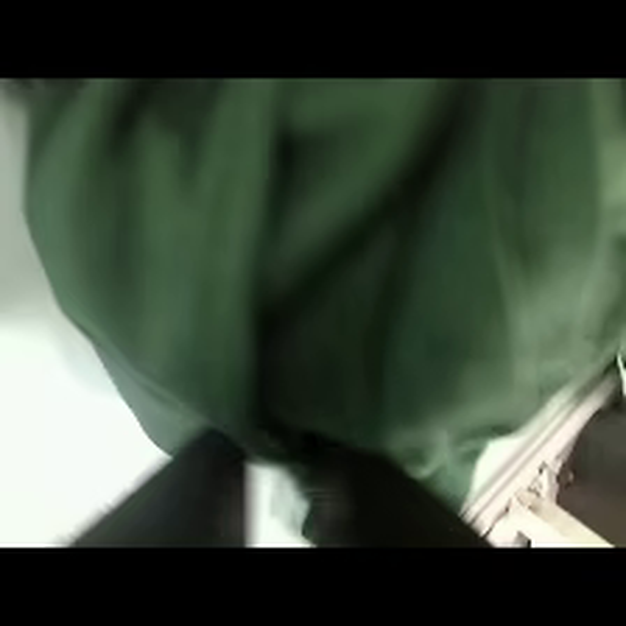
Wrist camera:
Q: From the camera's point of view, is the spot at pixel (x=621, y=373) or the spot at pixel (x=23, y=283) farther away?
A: Looks like the spot at pixel (x=621, y=373).
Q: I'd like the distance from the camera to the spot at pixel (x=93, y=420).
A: Roughly 18.7 cm from the viewpoint.
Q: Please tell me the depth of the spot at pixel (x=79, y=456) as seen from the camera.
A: Roughly 18.7 cm.
